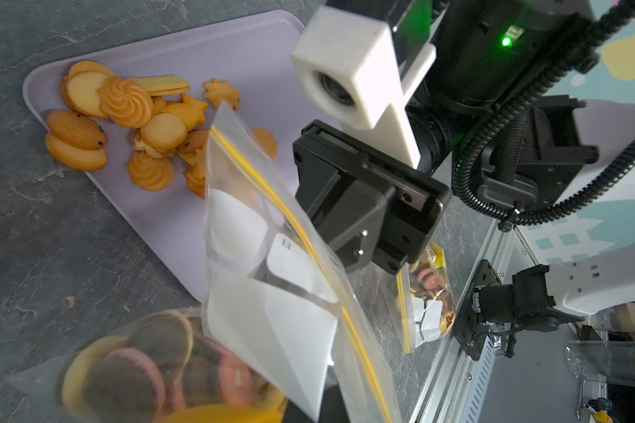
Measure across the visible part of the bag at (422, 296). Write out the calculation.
Physical size ≈ 9.3 cm
Endpoints: (389, 309), (449, 286)
Size in pixels = √((449 - 389)² + (309 - 286)²) = 64 px
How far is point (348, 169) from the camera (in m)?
0.151
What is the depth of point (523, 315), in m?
0.422
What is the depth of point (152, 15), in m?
0.323
